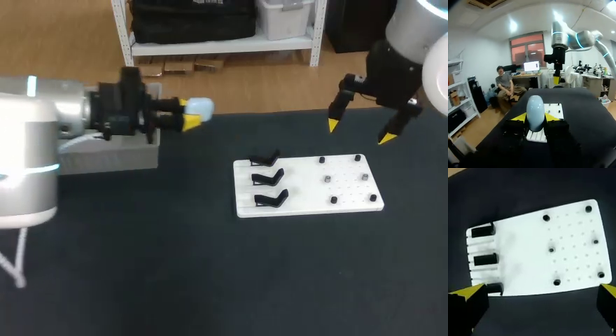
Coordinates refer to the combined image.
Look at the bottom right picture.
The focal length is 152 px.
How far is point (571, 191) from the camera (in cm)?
29.1
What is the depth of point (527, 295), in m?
0.283
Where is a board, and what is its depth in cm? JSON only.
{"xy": [523, 248], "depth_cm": 29.2}
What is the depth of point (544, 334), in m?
0.266
